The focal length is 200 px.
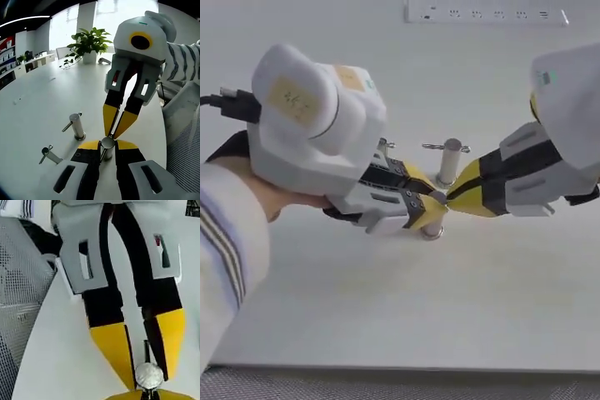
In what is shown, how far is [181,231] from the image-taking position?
1.351ft

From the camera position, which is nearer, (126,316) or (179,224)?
(126,316)

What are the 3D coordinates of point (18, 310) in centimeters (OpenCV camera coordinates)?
(-12.0, 1.4, 27.2)

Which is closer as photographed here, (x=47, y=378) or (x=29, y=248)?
(x=47, y=378)

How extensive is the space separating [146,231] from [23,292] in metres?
0.22

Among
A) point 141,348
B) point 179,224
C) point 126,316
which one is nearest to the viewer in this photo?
point 141,348

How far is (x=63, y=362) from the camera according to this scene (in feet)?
0.69

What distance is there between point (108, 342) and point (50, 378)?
117mm

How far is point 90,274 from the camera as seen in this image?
4.79 inches

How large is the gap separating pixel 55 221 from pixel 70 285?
0.150ft

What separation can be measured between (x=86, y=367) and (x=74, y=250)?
13.0 centimetres

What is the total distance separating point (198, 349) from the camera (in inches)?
7.73

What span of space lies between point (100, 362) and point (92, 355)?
1.3cm

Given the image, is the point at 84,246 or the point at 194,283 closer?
the point at 84,246

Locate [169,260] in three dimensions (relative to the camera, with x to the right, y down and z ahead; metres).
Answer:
(0.046, -0.027, 0.126)

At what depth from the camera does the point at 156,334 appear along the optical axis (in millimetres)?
120

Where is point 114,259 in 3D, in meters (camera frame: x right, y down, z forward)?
(0.025, -0.071, 0.343)

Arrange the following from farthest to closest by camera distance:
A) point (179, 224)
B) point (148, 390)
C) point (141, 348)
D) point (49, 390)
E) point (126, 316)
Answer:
1. point (179, 224)
2. point (126, 316)
3. point (141, 348)
4. point (49, 390)
5. point (148, 390)

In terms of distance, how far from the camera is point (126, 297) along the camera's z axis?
27.1cm

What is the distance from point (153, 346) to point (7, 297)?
0.718 feet

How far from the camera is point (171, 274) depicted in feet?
0.41

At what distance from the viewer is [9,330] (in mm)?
254

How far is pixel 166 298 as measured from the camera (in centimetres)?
12.2
